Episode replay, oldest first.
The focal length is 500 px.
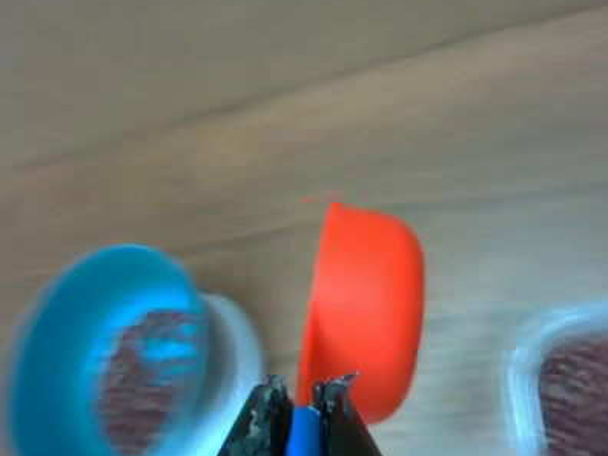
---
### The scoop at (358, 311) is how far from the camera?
The depth of the scoop at (358, 311) is 4.8 in.

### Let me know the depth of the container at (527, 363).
The container at (527, 363) lies at roughly 10.0 in from the camera.

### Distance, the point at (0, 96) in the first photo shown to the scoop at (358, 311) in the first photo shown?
From the point at (0, 96) in the first photo shown to the scoop at (358, 311) in the first photo shown it is 21.5 in.

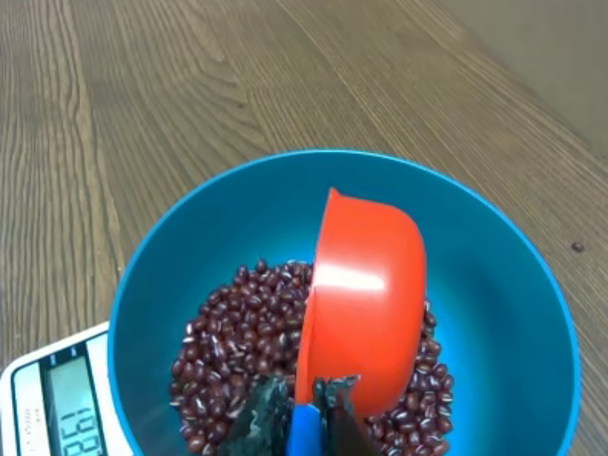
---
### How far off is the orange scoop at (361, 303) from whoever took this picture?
In camera coordinates, the orange scoop at (361, 303) has a depth of 4.6 in.

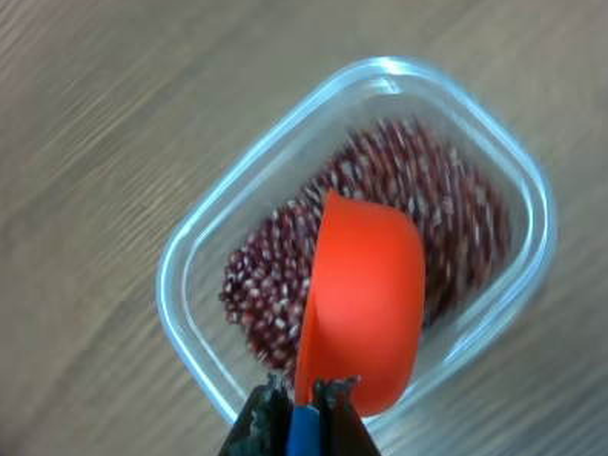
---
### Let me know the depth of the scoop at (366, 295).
The camera's distance to the scoop at (366, 295) comes out to 4.8 in.

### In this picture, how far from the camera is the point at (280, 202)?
From where the picture was taken, the point at (280, 202) is about 9.6 in away.

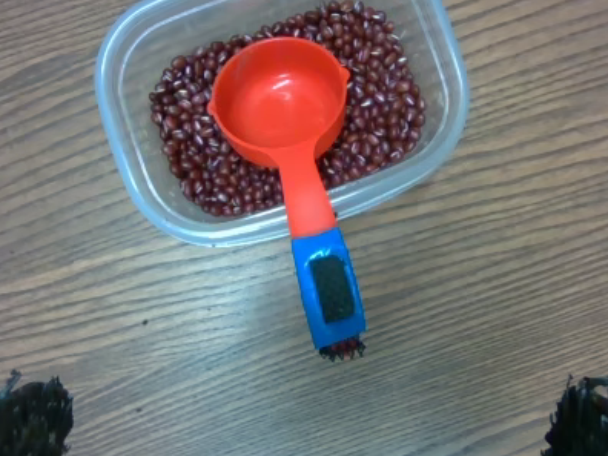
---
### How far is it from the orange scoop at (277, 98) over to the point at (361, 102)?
A straight line from the orange scoop at (277, 98) to the point at (361, 102) would be 1.7 in long.

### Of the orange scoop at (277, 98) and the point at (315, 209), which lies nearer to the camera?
Of the point at (315, 209) and the orange scoop at (277, 98), the one nearer the lens is the point at (315, 209).

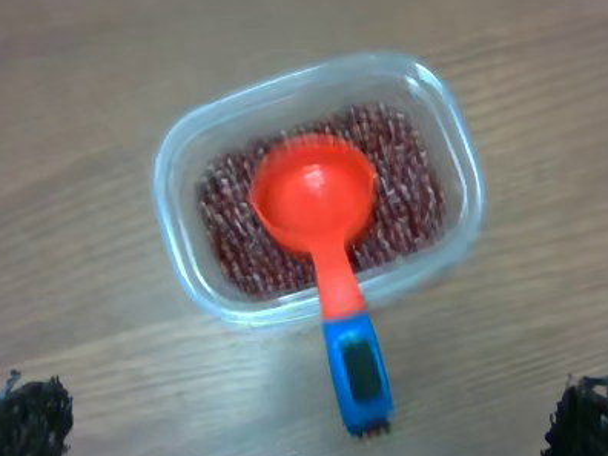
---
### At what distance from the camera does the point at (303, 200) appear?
The distance between the lens and the point at (303, 200) is 11.2 in.

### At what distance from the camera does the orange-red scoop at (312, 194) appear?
The camera is separated from the orange-red scoop at (312, 194) by 11.2 in.

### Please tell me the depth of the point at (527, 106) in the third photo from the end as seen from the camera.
The estimated depth of the point at (527, 106) in the third photo from the end from the camera is 9.9 in.

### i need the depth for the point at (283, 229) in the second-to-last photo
Looking through the camera, the point at (283, 229) in the second-to-last photo is about 8.7 in away.

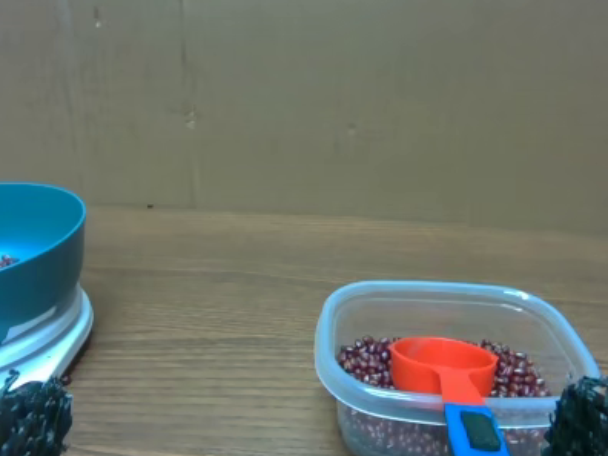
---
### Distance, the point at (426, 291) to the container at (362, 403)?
As the crow flies, the point at (426, 291) to the container at (362, 403) is 4.6 in.

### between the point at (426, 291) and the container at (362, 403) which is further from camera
Ranking the point at (426, 291) and the container at (362, 403) by depth, the farther comes out as the point at (426, 291).

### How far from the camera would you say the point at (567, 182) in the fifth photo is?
The camera's distance to the point at (567, 182) in the fifth photo comes out to 12.2 in.

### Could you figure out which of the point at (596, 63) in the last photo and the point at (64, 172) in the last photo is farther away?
Given the point at (596, 63) in the last photo and the point at (64, 172) in the last photo, the farther one from the lens is the point at (64, 172) in the last photo.

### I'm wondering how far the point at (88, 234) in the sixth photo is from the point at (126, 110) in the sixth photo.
The distance from the point at (126, 110) in the sixth photo to the point at (88, 234) in the sixth photo is 6.0 in.

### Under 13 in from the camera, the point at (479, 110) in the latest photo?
no

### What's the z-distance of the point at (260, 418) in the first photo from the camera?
In camera coordinates, the point at (260, 418) in the first photo has a depth of 2.9 in.

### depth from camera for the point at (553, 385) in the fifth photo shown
Looking through the camera, the point at (553, 385) in the fifth photo shown is about 11.5 in away.

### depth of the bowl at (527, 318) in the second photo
The camera sees the bowl at (527, 318) in the second photo at a depth of 7.8 in.

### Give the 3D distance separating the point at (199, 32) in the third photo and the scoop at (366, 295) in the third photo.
The Euclidean distance from the point at (199, 32) in the third photo to the scoop at (366, 295) in the third photo measures 9.7 in.

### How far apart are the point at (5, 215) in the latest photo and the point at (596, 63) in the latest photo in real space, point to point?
The point at (5, 215) in the latest photo and the point at (596, 63) in the latest photo sit about 23.5 in from each other.

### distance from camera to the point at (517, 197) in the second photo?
The point at (517, 197) in the second photo has a depth from the camera of 14.3 in.

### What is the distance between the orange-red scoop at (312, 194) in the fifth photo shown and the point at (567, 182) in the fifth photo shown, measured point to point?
The orange-red scoop at (312, 194) in the fifth photo shown and the point at (567, 182) in the fifth photo shown are 6.4 in apart.

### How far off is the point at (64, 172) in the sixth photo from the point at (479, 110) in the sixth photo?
As the crow flies, the point at (479, 110) in the sixth photo to the point at (64, 172) in the sixth photo is 20.2 in.

